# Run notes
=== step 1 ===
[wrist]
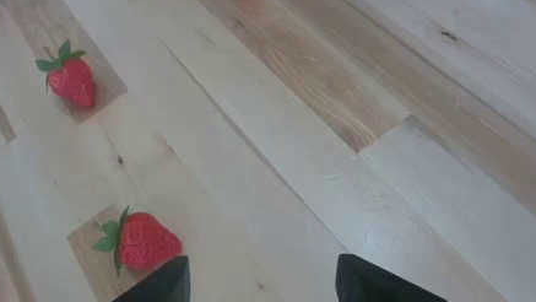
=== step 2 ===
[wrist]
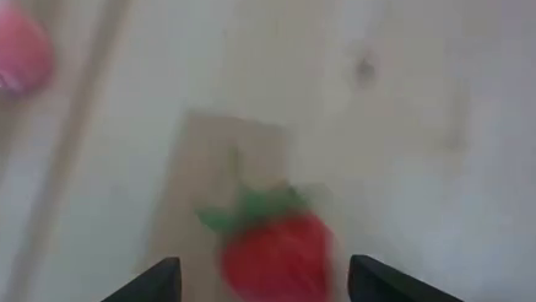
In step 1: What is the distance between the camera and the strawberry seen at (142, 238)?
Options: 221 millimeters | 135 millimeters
221 millimeters
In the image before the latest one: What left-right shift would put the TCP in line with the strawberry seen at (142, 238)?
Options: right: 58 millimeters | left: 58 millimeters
left: 58 millimeters
